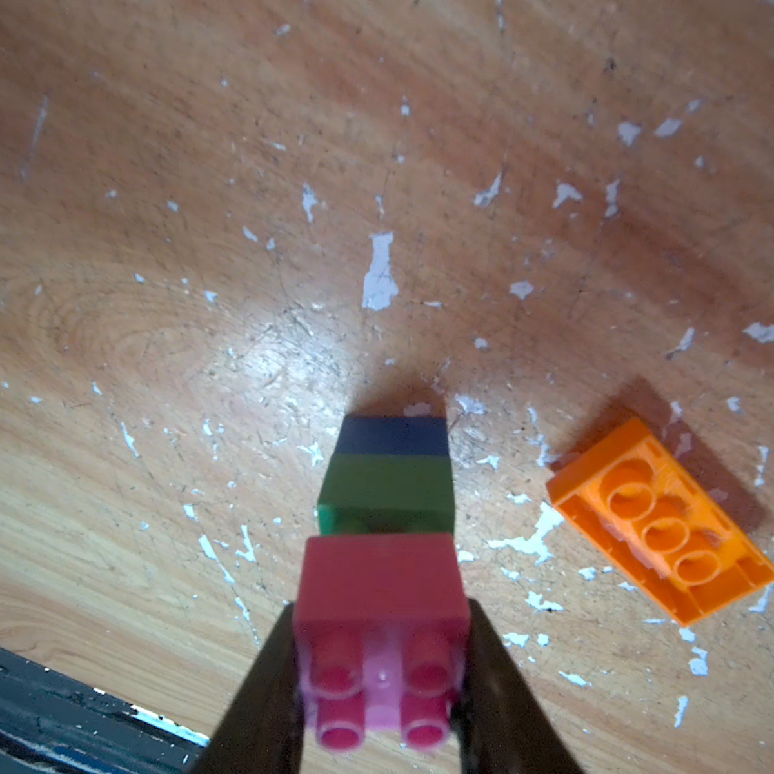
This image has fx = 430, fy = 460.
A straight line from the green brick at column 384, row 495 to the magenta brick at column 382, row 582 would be 2.2 cm long.
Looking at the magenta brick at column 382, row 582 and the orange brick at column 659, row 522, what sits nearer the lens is the magenta brick.
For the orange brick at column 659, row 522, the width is 3.2 cm.
